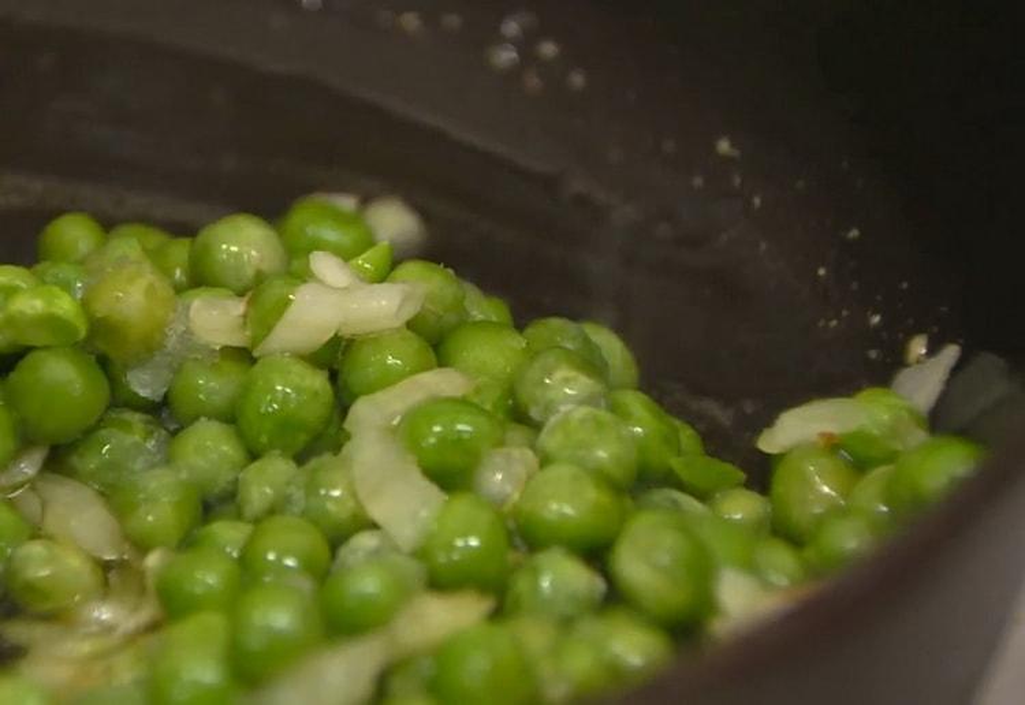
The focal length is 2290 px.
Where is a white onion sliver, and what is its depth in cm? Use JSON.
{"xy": [403, 399], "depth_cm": 18.5}
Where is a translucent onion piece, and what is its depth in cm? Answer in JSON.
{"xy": [812, 424], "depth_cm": 18.5}
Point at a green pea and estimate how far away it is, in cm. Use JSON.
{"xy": [663, 569], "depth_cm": 16.3}
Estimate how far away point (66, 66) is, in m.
0.209
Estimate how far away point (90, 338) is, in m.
0.190
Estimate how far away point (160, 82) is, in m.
0.210
